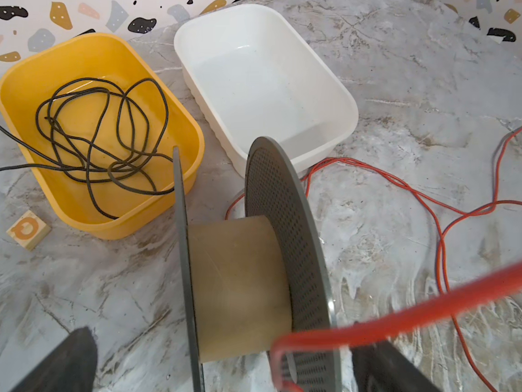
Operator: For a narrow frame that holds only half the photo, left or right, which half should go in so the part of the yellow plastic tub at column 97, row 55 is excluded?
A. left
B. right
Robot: B.
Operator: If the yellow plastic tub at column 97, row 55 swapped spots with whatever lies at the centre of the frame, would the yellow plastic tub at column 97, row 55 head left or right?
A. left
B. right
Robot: B.
